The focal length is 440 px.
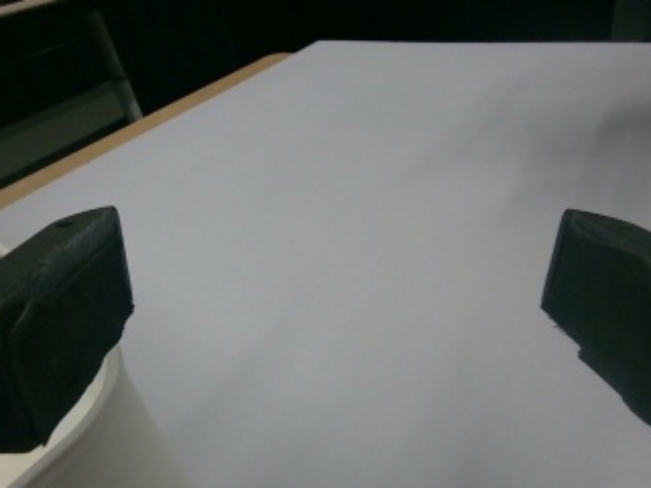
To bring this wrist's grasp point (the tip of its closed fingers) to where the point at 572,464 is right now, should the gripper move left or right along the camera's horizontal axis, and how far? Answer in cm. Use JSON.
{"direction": "right", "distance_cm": 8.4}

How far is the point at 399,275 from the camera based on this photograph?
9.74 inches

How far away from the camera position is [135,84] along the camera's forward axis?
217.5cm

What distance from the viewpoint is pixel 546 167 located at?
0.31 metres

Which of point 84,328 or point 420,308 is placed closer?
point 84,328

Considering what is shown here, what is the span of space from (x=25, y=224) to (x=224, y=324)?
22.9cm

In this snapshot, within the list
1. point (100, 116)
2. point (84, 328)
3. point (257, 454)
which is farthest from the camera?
point (100, 116)

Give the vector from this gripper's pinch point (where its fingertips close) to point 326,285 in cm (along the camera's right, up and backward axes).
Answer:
(-0.4, -2.1, -13.7)

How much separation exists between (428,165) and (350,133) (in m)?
0.09

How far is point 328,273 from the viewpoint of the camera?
0.842 ft

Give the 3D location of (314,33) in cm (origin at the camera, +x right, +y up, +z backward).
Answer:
(-3.9, 71.0, -148.6)

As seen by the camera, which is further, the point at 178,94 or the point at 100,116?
the point at 178,94

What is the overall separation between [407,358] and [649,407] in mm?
135

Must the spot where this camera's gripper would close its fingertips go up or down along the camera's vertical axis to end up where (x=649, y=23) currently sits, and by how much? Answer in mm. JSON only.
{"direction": "up", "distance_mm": 110}

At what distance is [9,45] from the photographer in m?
1.64

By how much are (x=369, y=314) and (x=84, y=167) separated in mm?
338

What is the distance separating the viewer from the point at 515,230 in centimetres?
26.6

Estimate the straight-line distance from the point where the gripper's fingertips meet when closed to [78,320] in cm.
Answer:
6.2

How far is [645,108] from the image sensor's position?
1.186 ft

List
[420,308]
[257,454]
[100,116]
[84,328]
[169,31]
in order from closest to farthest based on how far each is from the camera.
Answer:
[84,328] → [257,454] → [420,308] → [100,116] → [169,31]

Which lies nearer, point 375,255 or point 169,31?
point 375,255

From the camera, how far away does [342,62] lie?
56.8 cm

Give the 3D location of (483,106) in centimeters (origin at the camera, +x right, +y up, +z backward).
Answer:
(14.2, 12.4, -40.4)

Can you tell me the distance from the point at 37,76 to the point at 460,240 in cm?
209.9

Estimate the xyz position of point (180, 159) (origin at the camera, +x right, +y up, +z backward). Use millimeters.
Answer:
(-135, 78, -403)

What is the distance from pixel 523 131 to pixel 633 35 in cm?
13.3

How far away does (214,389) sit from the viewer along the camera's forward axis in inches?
8.00
